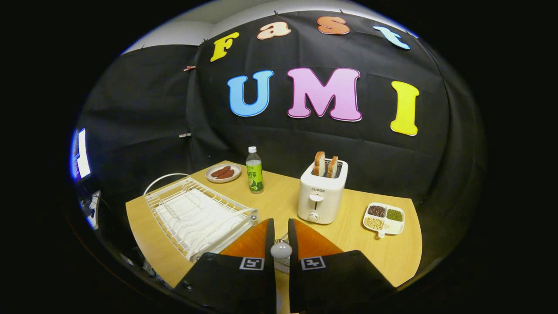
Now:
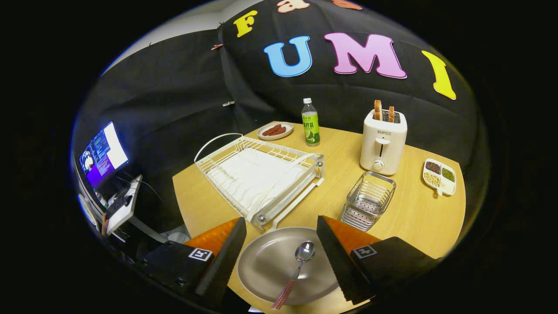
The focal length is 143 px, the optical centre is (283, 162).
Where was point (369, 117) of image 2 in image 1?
[307, 171]
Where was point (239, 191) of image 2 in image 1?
[182, 232]
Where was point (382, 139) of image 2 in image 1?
[316, 196]
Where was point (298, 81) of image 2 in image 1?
[252, 122]
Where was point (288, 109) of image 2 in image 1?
[240, 150]
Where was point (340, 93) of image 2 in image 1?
[289, 138]
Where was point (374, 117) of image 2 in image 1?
[313, 171]
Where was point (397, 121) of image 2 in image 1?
[337, 174]
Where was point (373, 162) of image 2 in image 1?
[308, 214]
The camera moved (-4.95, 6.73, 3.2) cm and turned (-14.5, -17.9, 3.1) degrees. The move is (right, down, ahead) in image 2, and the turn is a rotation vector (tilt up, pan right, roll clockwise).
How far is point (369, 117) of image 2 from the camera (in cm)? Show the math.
In image 1: (307, 171)
Lens distortion: too large to triangulate
Depth ≈ 33.3 cm
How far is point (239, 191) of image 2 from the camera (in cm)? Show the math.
In image 1: (182, 232)
Lens distortion: too large to triangulate
Depth ≈ 38.4 cm
